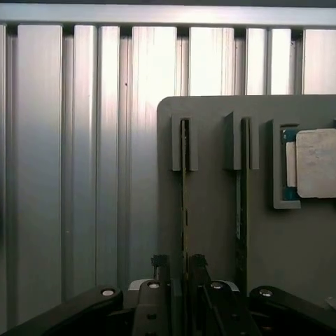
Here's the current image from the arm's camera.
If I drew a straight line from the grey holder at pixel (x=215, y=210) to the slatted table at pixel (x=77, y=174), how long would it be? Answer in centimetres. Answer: 9.9 centimetres
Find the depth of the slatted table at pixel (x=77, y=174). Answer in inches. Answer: 7.6 inches
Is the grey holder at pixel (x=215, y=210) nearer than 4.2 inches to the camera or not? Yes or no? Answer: No
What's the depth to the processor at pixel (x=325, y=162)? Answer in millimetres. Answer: 175 millimetres
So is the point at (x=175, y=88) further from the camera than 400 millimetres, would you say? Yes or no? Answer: No
